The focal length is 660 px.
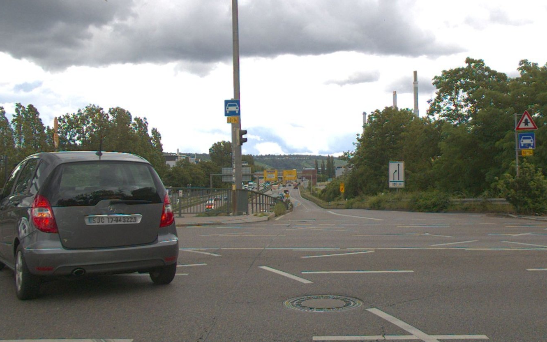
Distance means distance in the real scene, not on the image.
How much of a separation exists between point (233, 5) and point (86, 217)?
22040mm

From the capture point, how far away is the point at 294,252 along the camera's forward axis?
11317 mm

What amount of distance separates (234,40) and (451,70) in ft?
107

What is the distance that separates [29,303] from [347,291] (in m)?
3.37

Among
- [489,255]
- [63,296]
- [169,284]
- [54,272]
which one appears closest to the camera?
[54,272]

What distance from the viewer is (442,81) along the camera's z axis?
5328 cm

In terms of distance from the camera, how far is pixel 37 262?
6778mm

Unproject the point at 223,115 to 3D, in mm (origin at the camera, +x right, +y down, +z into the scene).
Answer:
(-1872, -1985, 24978)

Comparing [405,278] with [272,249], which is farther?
[272,249]

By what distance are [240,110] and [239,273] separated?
54.5ft

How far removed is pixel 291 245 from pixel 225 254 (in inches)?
71.1

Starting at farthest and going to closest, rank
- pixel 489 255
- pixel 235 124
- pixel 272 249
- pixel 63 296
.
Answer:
pixel 235 124 > pixel 272 249 > pixel 489 255 > pixel 63 296

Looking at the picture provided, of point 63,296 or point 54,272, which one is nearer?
point 54,272

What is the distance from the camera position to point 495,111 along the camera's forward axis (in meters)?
38.5

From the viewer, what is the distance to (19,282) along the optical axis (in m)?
8.70

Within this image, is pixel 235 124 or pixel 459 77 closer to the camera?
pixel 235 124

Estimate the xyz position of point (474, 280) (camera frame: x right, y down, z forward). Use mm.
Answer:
(2438, 1272, 7972)

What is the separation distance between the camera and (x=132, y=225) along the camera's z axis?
727 cm

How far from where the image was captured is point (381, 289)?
7.57 meters

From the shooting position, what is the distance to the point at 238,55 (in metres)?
27.8

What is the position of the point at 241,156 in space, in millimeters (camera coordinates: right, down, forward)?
(-1320, -562, 27750)

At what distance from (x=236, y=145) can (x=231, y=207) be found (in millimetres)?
3369

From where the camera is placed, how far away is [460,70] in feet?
176
